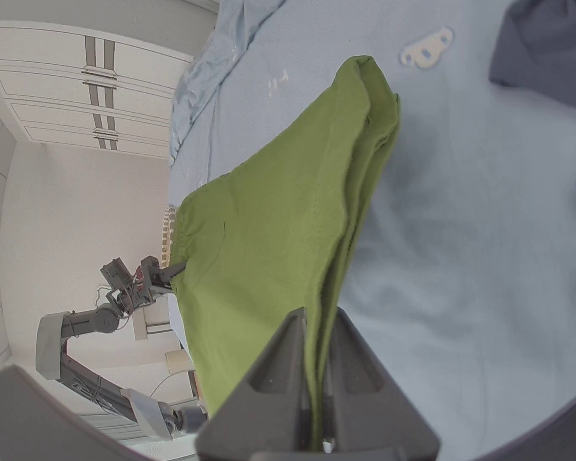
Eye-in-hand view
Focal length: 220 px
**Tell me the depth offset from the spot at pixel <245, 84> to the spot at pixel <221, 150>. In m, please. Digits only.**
0.078

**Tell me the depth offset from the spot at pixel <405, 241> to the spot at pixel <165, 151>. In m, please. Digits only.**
1.906

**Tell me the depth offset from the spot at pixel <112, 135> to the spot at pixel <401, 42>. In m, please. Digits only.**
-1.466

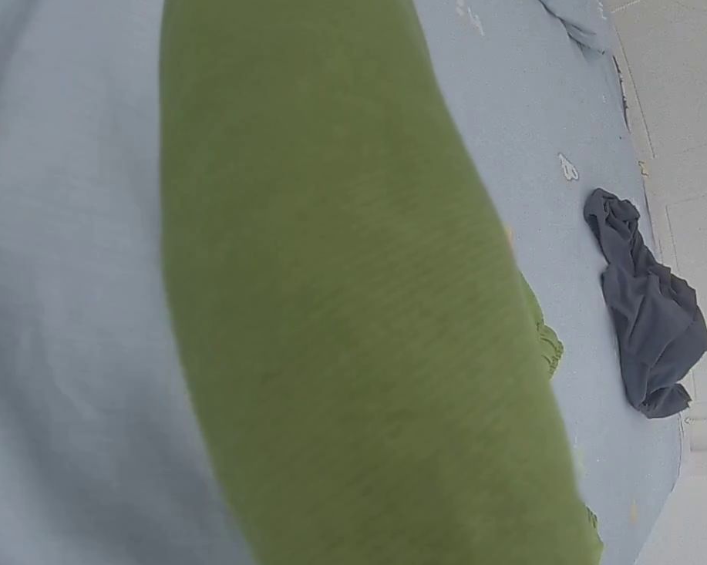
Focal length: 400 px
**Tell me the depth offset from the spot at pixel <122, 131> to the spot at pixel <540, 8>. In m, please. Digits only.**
0.392

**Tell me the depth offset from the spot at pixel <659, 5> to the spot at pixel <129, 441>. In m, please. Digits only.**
-0.651

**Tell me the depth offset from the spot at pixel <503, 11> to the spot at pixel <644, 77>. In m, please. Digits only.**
0.410

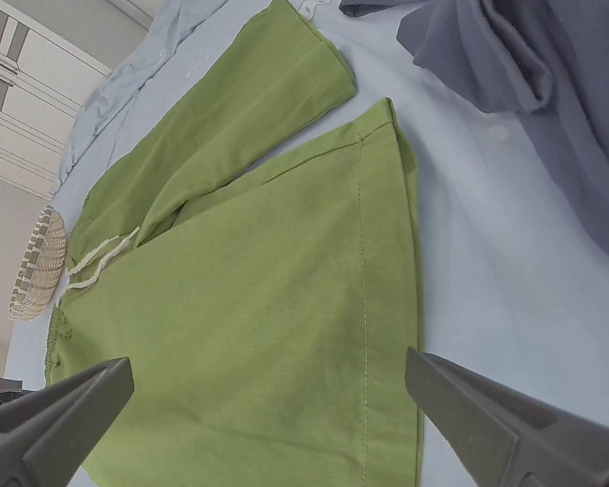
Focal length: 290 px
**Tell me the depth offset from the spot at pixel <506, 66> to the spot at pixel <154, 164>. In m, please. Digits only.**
0.211

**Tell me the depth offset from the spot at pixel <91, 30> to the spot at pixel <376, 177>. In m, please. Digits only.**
-0.836

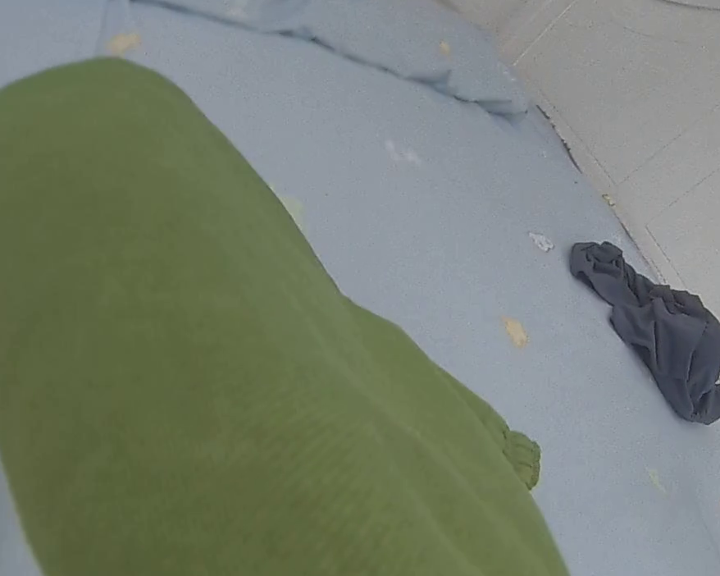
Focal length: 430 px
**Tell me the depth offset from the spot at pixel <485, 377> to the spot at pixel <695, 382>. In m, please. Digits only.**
0.140

